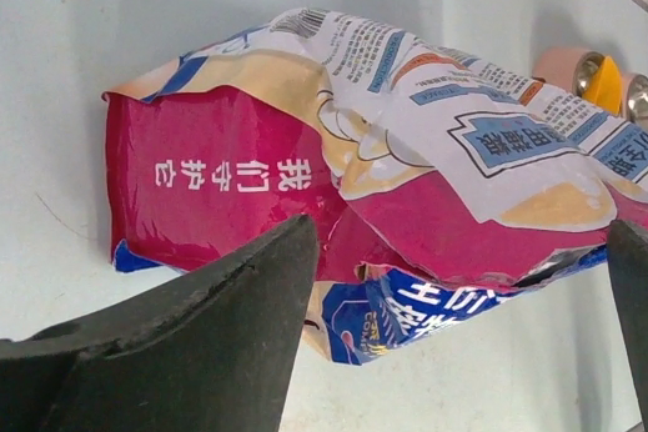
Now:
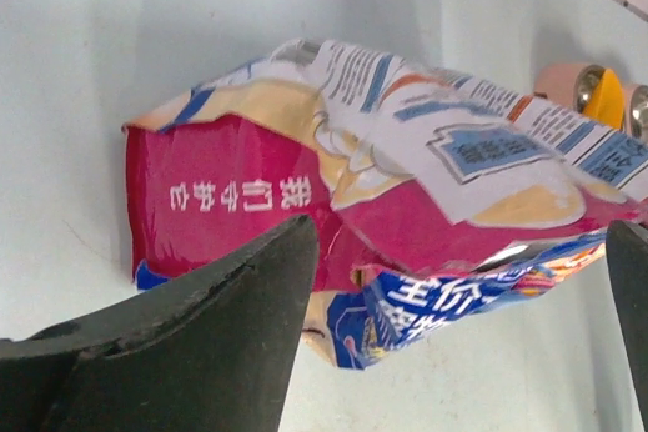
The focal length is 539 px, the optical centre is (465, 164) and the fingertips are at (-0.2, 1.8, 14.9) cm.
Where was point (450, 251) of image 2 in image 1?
[476, 253]
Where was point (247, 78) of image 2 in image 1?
[244, 47]
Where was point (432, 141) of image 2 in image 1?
[453, 129]
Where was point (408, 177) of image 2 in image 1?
[429, 169]
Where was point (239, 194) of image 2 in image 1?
[232, 174]
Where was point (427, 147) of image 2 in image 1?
[447, 136]
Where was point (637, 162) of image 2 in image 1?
out of view
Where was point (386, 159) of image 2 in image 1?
[402, 146]
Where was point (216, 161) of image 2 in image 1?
[207, 137]
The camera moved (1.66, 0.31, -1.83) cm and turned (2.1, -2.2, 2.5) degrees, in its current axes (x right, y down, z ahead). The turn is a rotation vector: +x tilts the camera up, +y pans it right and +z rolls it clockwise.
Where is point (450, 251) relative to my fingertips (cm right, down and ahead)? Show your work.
Match in image 1: (476, 253)
Lens distortion: small
Corrected for the turn = (476, 253) rotated by (-2.1, 2.2, -2.5) degrees = (501, 273)
Parallax in x = 501 - 450 = 51 px
Pixels from centre = 501 - 465 = 36 px
Depth = (focal length × move right - pixels from centre × move ahead) / parallax = (539 × 1.66 - 36 × (-1.83)) / 51 = (894.74 - (-65.88)) / 51 = 960.62 / 51 = 18.8 cm
Right of the camera = (x - centre x) × depth / focal length = (450 - 465) × 18.8 / 539 = -0.5 cm
Down from the camera = (y - centre y) × depth / focal length = (251 - 164) × 18.8 / 539 = 3.0 cm
Offset = (right, down, depth) - fingertips = (-0.5, 3.0, 18.8) - (-0.2, 1.8, 14.9) = (-0.3, 1.2, 3.9) cm
Between the fingers? no
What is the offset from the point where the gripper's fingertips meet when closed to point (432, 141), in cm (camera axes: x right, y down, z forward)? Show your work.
Match in image 1: (453, 129)
Lens distortion: small
Corrected for the turn = (453, 129) rotated by (-2.1, 2.2, -2.5) degrees = (473, 149)
Parallax in x = 473 - 432 = 41 px
Pixels from centre = 473 - 465 = 8 px
Depth = (focal length × move right - pixels from centre × move ahead) / parallax = (539 × 1.66 - 8 × (-1.83)) / 41 = (894.74 - (-14.64)) / 41 = 909.38 / 41 = 22.2 cm
Right of the camera = (x - centre x) × depth / focal length = (432 - 465) × 22.2 / 539 = -1.4 cm
Down from the camera = (y - centre y) × depth / focal length = (141 - 164) × 22.2 / 539 = -0.9 cm
Offset = (right, down, depth) - fingertips = (-1.4, -0.9, 22.2) - (-0.2, 1.8, 14.9) = (-1.2, -2.7, 7.3) cm
Between the fingers? no
